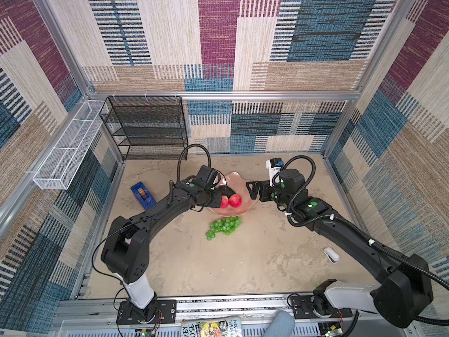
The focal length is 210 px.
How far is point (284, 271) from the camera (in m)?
0.834
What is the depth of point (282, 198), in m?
0.661
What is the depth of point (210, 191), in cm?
76.9
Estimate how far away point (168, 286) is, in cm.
80.4
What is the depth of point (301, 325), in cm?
72.5
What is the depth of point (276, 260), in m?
0.861
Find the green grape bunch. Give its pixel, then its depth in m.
(226, 225), 0.900 m
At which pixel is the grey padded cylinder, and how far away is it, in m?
(282, 325), 0.696 m
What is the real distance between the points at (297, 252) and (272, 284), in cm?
17.2
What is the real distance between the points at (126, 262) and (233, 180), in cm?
67.8
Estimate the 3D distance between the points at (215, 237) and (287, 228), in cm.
32.1
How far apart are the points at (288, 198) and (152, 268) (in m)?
0.591
